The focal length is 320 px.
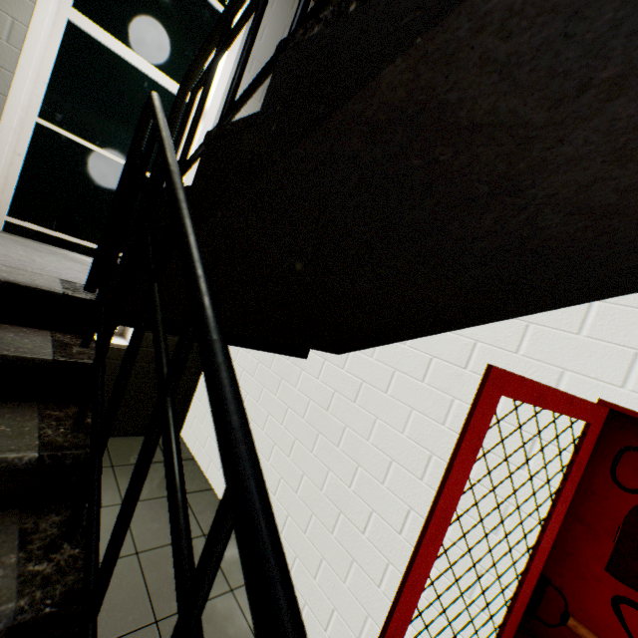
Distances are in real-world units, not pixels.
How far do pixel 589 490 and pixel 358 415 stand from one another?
120cm

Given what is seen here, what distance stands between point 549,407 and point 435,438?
909mm

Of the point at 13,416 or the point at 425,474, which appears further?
the point at 425,474

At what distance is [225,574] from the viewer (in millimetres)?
2305

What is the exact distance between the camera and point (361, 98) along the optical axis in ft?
1.70

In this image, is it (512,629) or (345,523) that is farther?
(345,523)

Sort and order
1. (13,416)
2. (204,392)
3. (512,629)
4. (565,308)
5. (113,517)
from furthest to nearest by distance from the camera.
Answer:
(204,392) → (113,517) → (565,308) → (512,629) → (13,416)

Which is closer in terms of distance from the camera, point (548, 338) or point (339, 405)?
point (548, 338)

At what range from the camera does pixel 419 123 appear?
0.56 m

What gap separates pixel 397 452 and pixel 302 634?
1739 millimetres

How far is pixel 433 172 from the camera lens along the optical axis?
67 cm

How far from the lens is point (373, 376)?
7.04 feet

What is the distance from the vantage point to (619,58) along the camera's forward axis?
18.4 inches

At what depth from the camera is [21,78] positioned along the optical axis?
227 centimetres

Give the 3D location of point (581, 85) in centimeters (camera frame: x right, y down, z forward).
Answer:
(42, -37, 50)

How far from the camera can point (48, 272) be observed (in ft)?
5.17

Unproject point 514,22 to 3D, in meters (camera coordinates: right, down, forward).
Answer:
(0.26, -0.39, 0.42)

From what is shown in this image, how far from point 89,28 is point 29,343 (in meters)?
2.88

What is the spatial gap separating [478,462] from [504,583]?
1.64 ft

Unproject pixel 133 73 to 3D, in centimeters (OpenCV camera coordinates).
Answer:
(-164, -216, 281)

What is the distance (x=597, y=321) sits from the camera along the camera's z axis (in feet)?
4.61

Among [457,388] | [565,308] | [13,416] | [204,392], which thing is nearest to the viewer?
[13,416]

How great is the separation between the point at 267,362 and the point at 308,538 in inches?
55.8
